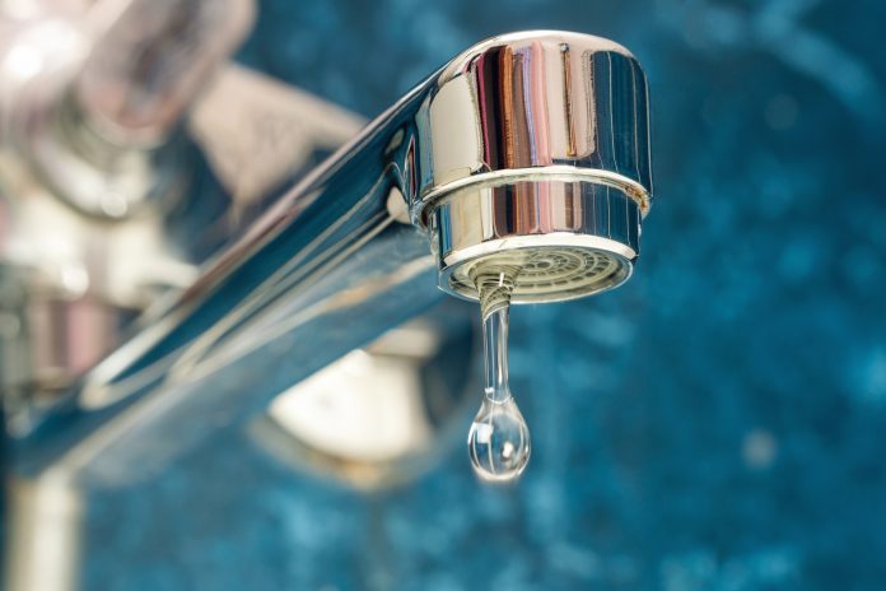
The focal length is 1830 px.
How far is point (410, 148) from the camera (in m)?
0.224
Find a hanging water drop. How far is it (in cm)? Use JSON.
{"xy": [498, 403], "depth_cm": 23.3}
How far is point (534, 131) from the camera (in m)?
0.211
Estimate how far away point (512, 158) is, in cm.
21.1
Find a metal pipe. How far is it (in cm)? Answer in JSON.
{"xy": [376, 251], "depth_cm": 24.0}
